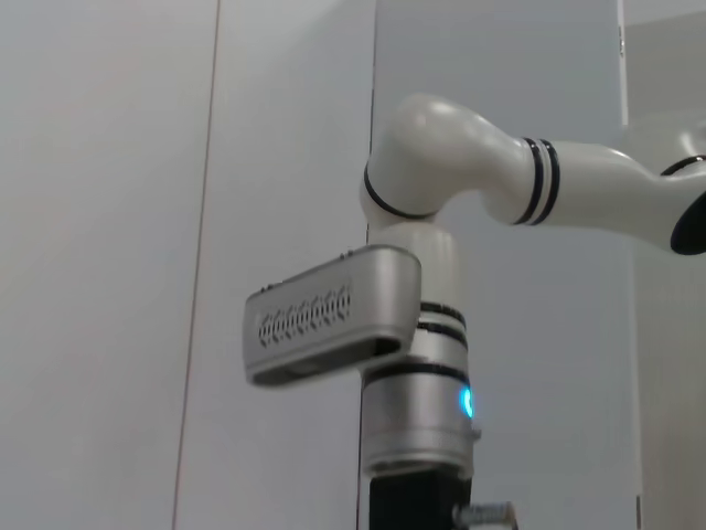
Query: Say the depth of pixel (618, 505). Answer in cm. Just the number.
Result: 86.3
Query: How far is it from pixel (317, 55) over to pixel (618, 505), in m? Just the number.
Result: 0.731
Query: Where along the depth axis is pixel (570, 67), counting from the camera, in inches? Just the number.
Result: 39.4
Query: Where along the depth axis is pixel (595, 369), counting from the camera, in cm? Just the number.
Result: 90.5
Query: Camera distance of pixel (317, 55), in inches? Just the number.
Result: 38.4
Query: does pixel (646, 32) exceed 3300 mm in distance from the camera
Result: No
